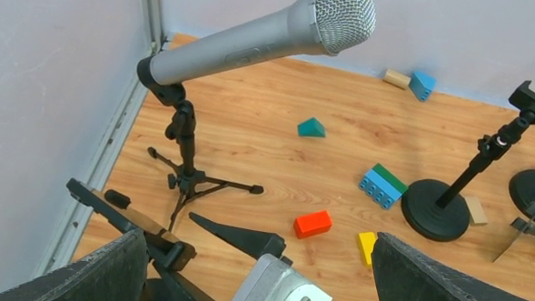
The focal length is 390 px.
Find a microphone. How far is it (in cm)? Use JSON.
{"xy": [324, 25], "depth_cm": 26.9}
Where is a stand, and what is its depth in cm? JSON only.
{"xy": [436, 213], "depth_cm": 62.5}
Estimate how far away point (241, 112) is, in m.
0.706
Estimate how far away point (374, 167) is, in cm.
63.8
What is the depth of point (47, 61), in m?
0.478
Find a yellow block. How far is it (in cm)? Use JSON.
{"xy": [364, 238], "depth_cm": 59.1}
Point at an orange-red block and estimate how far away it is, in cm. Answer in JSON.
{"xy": [313, 224], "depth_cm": 57.7}
